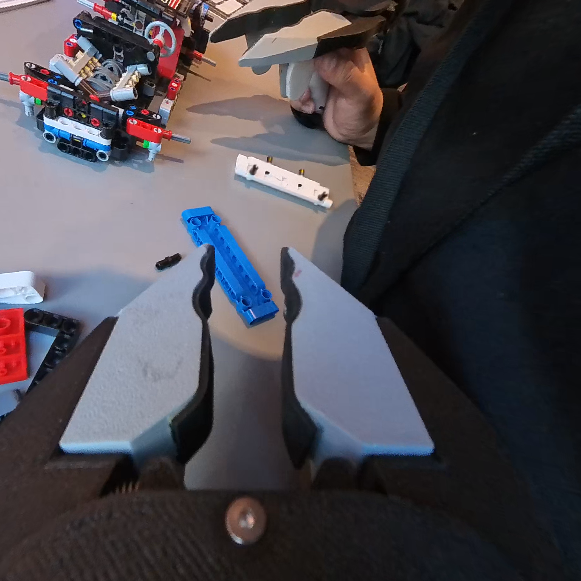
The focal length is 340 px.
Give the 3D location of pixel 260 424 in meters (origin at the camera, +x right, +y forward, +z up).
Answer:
(-0.017, 0.173, -0.067)

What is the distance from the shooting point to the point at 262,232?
255mm

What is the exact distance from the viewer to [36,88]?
0.610 ft

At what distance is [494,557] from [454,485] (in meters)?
0.010

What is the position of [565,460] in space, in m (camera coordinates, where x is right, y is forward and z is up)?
(0.095, 0.137, -0.060)

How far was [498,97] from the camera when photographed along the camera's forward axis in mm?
167

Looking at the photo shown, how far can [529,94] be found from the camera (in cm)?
15.6

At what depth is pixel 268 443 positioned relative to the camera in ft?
0.557

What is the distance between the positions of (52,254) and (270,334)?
127 millimetres

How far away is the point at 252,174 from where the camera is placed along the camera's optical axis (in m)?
0.277

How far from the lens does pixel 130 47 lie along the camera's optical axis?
221mm

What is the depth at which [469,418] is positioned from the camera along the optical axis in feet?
0.243

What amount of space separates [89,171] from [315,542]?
235mm

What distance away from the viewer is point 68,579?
4.2cm

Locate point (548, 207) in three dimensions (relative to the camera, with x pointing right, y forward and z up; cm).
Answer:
(10.1, 15.1, 3.4)

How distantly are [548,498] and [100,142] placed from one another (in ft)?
0.917

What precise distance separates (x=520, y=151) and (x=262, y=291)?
0.460 ft
